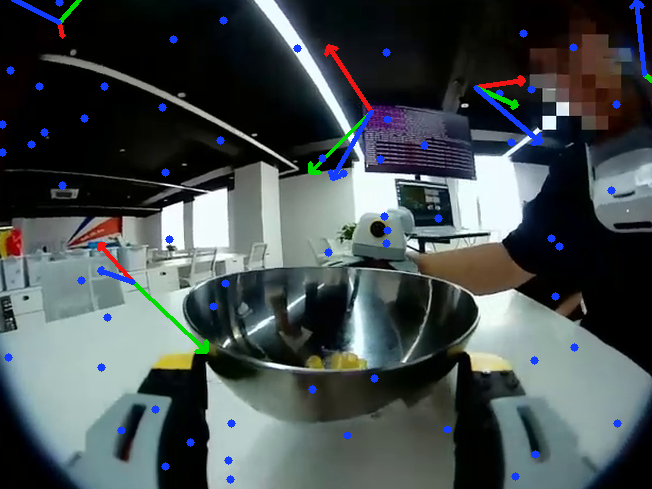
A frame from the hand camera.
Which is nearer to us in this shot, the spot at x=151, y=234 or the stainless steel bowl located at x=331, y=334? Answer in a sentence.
The spot at x=151, y=234 and the stainless steel bowl located at x=331, y=334 differ in depth, and the closer of them is the stainless steel bowl located at x=331, y=334.
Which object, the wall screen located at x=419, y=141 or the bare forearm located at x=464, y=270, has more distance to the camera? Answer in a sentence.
Of the two, the wall screen located at x=419, y=141 and the bare forearm located at x=464, y=270, the farther is the wall screen.
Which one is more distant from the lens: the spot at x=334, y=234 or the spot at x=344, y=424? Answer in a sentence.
Of the spot at x=334, y=234 and the spot at x=344, y=424, the one with the larger depth is the spot at x=334, y=234.
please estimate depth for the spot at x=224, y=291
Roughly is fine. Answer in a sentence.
The z-distance from the camera to the spot at x=224, y=291 is 17 cm.
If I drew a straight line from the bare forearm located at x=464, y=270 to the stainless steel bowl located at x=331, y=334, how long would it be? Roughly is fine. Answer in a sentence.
Between the bare forearm located at x=464, y=270 and the stainless steel bowl located at x=331, y=334, the distance is 27 cm.
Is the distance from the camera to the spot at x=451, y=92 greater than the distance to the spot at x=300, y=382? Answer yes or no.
yes
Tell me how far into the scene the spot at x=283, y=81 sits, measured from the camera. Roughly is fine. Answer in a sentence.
The spot at x=283, y=81 has a depth from the camera of 222 cm.
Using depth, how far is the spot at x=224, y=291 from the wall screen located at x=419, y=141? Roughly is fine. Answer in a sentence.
Between the spot at x=224, y=291 and the wall screen located at x=419, y=141, the distance is 104 cm.
